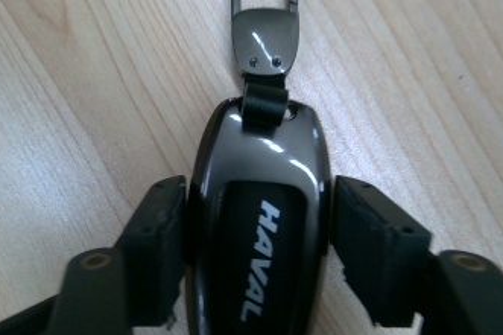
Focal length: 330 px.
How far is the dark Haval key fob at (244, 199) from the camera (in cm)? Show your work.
Real size ≈ 3.4 cm
Endpoints: (189, 198), (329, 203)
Apparent size = √((329 - 189)² + (203 - 198)²) = 140 px
Depth = focal length · real size / apparent size = 330 · 3.4 / 140 = 8.0 cm
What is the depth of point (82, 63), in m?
0.110
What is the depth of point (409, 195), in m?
0.108
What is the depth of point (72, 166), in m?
0.111
